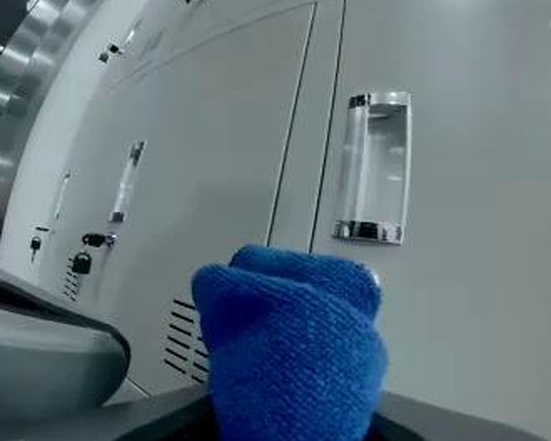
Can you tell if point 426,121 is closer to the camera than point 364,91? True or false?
True
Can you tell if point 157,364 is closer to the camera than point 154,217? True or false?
True
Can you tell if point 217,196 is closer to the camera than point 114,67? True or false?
True
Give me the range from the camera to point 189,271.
204 millimetres
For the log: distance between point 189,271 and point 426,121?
208 millimetres
